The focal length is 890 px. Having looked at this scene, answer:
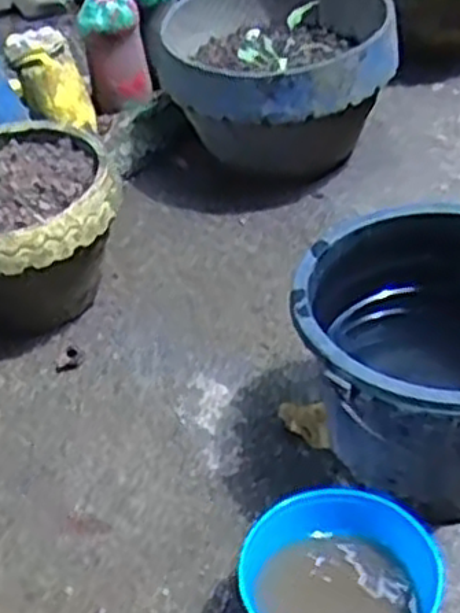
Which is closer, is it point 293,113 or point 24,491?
point 24,491

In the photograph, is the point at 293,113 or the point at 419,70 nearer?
the point at 293,113

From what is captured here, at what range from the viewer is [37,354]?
109.6 centimetres

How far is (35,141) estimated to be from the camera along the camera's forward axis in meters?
1.161

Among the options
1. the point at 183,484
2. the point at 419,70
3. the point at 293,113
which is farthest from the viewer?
the point at 419,70

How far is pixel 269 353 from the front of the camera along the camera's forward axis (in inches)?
41.86

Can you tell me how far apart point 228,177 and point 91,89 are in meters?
0.256

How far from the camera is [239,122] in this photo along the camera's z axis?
1222 millimetres

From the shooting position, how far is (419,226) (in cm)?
89.2

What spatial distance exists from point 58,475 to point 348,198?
590 mm

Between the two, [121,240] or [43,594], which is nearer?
[43,594]

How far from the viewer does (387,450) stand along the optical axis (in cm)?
79.2

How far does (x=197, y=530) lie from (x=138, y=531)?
60 mm

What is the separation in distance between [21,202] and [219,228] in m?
0.305

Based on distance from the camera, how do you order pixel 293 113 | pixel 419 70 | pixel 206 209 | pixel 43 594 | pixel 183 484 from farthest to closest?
pixel 419 70 → pixel 206 209 → pixel 293 113 → pixel 183 484 → pixel 43 594

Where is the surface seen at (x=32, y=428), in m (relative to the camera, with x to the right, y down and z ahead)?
(-0.225, 0.139, 1.001)

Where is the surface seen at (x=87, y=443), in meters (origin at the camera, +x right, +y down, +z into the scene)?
(-0.159, 0.153, 0.978)

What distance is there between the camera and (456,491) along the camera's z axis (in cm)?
82.4

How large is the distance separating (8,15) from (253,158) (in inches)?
35.12

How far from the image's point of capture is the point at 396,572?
30.03 inches

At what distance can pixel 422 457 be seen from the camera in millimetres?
792

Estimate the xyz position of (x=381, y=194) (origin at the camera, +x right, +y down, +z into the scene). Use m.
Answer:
(0.216, -0.158, 1.309)

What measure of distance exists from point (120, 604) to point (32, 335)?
16.46 inches
